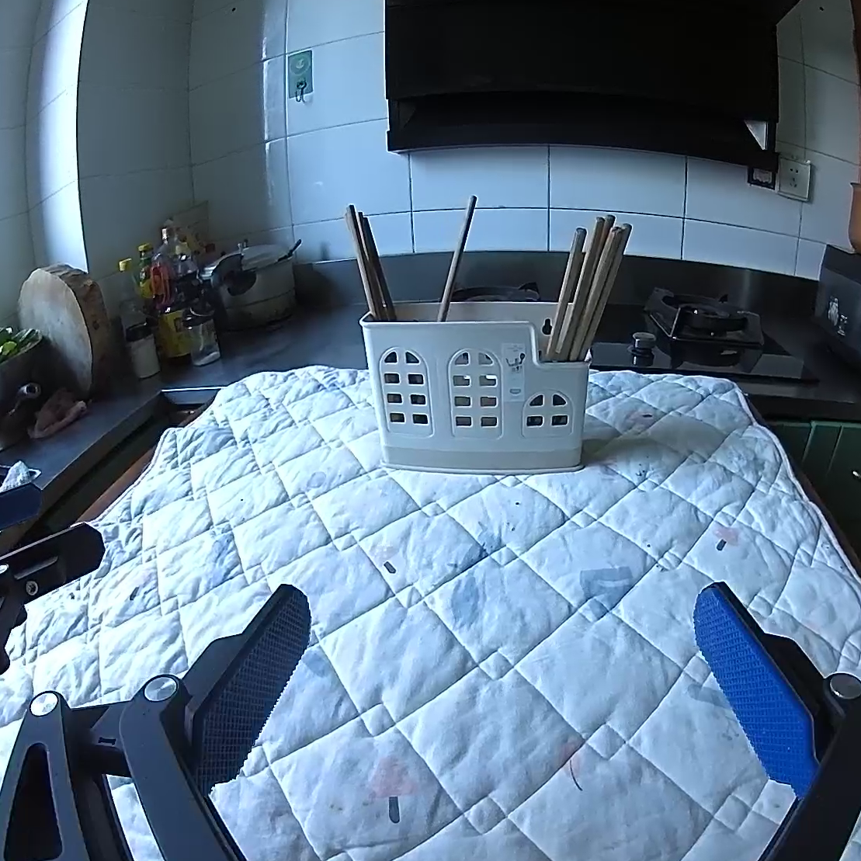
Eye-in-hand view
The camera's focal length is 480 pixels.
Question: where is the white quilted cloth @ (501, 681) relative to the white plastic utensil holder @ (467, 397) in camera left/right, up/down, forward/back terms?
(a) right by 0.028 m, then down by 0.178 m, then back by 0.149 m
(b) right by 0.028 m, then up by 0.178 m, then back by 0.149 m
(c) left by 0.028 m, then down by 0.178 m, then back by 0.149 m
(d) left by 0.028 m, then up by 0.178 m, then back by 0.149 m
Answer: a

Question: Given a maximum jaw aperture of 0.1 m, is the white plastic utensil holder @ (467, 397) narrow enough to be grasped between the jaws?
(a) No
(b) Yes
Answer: a

